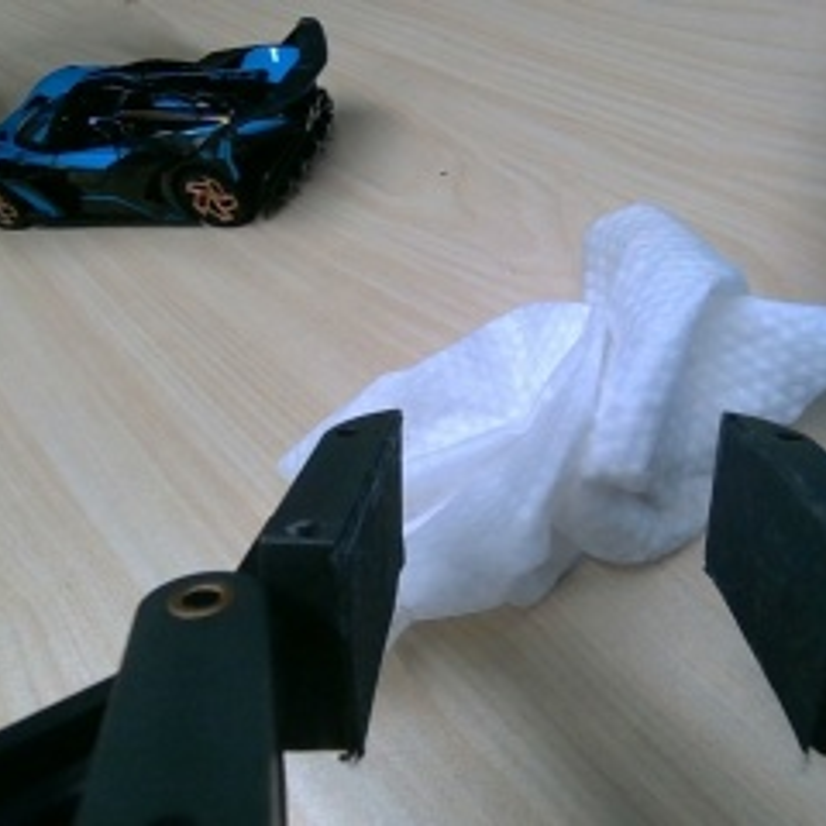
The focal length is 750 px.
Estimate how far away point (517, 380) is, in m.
0.13
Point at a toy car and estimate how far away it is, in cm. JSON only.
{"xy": [153, 142], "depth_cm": 23.0}
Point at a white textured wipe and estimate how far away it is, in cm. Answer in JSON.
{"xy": [686, 335], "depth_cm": 11.2}
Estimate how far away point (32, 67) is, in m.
0.35
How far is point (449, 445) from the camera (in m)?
0.13
